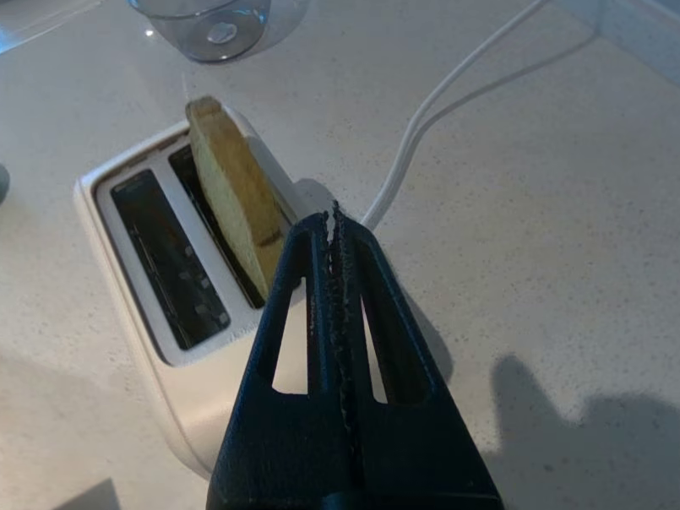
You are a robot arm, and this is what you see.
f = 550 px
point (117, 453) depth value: 40.9 cm
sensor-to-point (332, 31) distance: 62.4 cm
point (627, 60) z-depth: 55.6 cm
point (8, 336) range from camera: 47.0 cm
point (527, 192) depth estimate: 49.3 cm
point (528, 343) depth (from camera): 42.6 cm
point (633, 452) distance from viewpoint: 38.3 cm
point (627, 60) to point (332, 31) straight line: 29.7 cm
